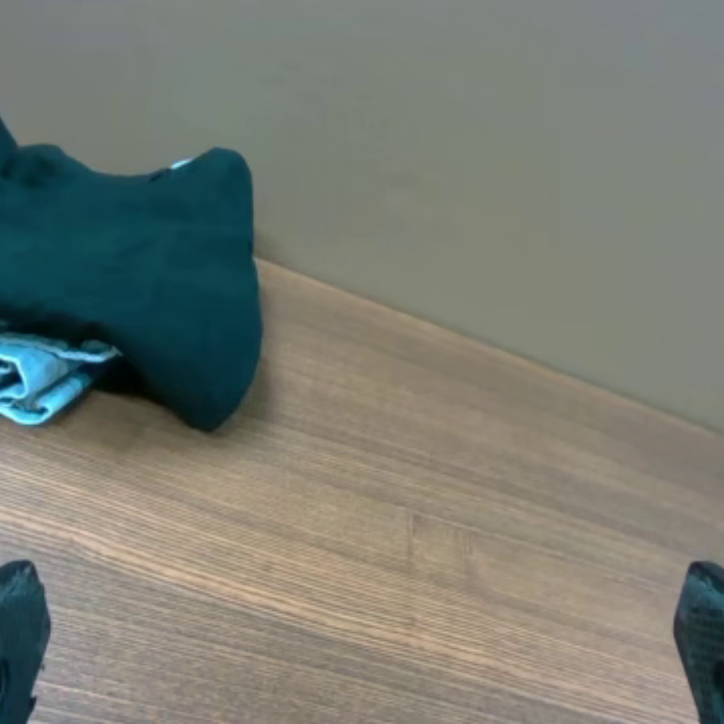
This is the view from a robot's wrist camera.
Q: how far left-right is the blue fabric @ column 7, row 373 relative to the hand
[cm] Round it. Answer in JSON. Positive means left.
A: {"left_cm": 18}
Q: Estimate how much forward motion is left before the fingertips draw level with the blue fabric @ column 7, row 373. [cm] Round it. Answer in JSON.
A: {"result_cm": 22}
